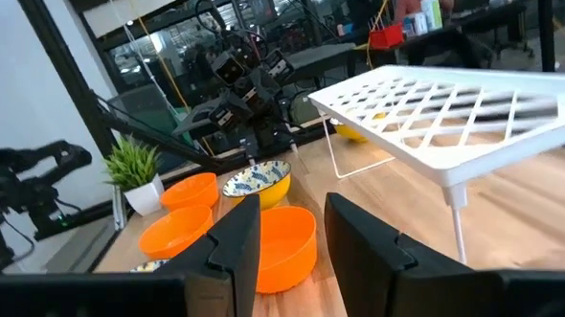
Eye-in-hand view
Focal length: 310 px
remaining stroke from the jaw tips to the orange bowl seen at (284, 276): 16.7 cm
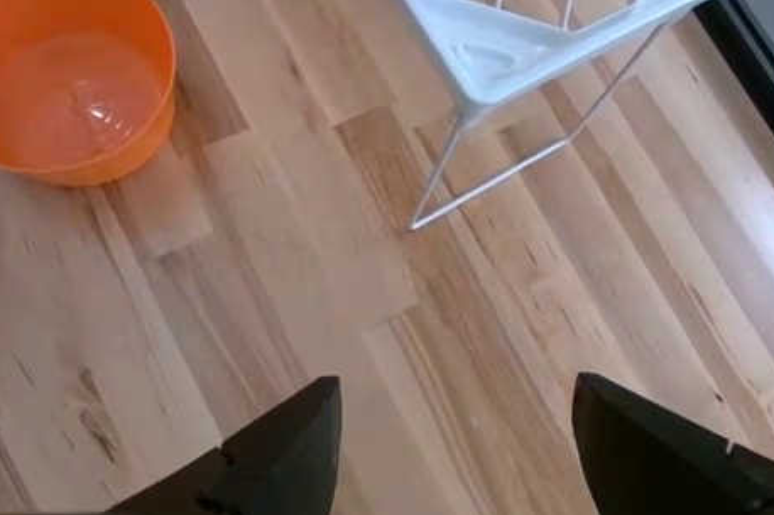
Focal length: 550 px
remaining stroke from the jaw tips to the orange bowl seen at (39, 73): 23.2 cm
